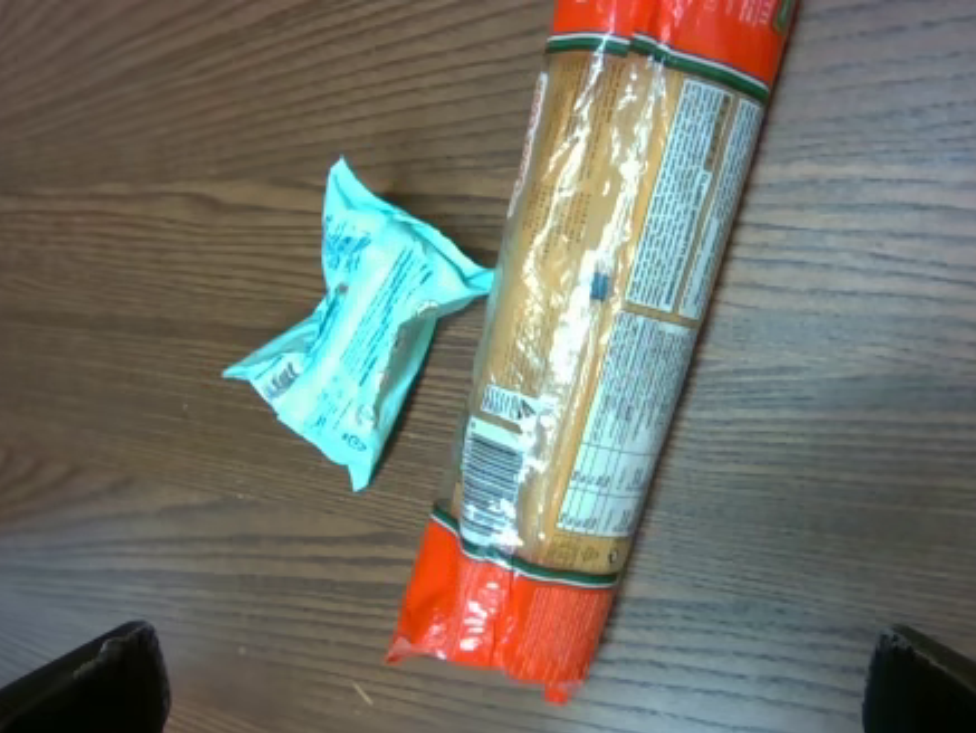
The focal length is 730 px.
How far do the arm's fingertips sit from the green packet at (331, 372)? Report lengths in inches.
Roughly 9.1 in.
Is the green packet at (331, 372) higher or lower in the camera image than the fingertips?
Higher.
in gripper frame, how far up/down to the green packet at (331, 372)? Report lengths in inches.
Down: 1.8 in.
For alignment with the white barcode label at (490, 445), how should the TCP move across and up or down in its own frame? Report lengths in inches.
Left: 0.3 in / down: 2.1 in.
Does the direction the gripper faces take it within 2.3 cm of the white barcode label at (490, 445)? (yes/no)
No.
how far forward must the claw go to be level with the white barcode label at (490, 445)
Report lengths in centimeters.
Roughly 16.0 cm.
